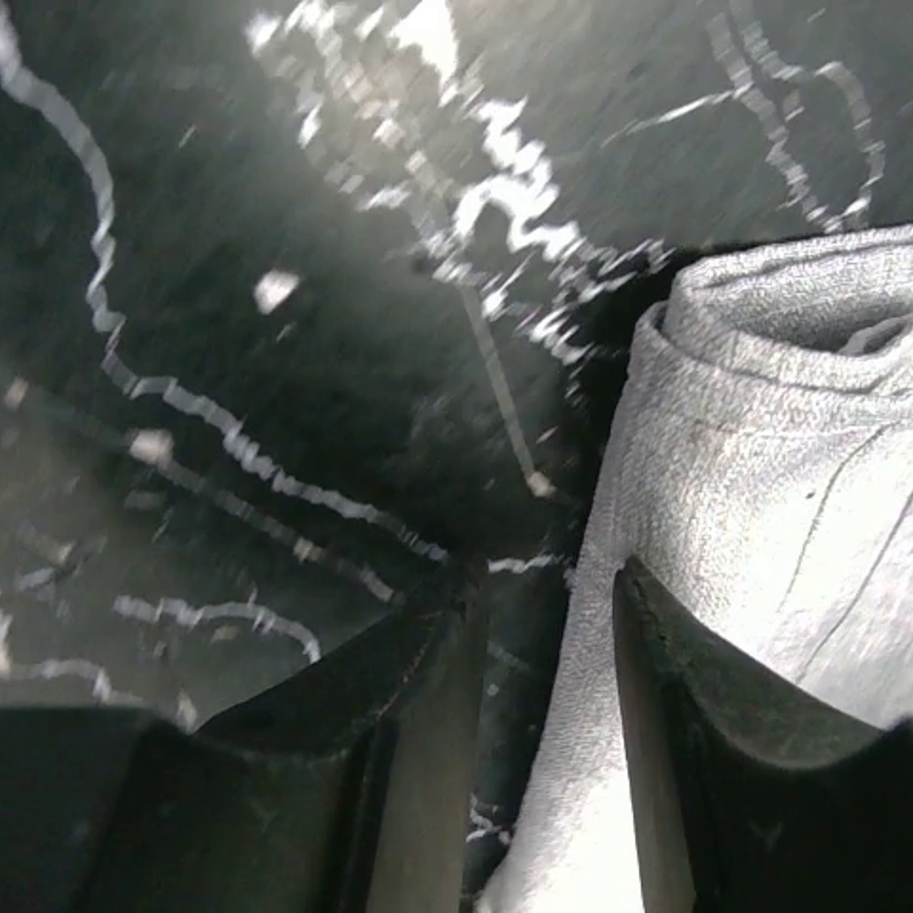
Lining my fingers up with the napkin near (872,438) takes a sideways move of 6.4 cm to the right.
Depth-wise, along the approach, the napkin near (872,438) lies in front of the fingers by 2.6 cm.
